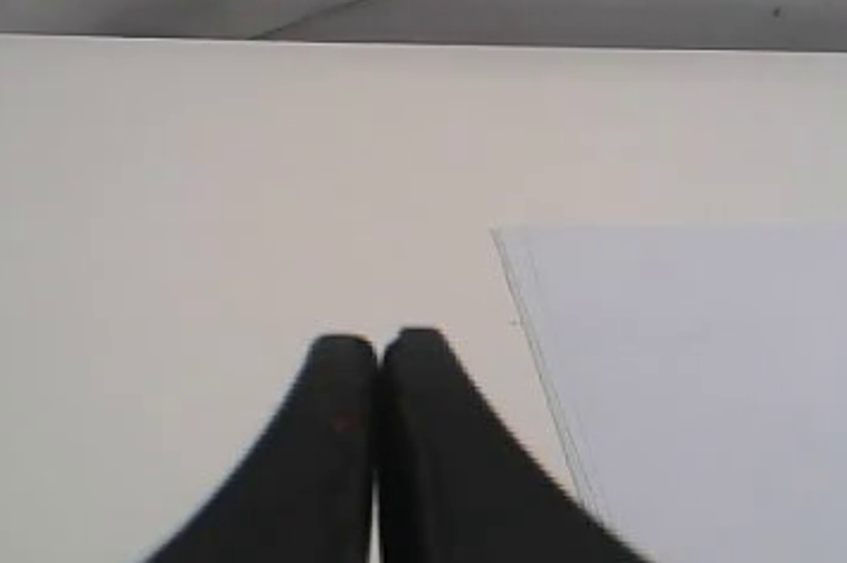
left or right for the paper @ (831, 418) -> right
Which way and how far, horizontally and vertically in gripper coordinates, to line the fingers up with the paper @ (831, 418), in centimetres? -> right: 17.0 centimetres; down: 17.6 centimetres
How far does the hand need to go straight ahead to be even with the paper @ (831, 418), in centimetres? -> ~27.6 centimetres
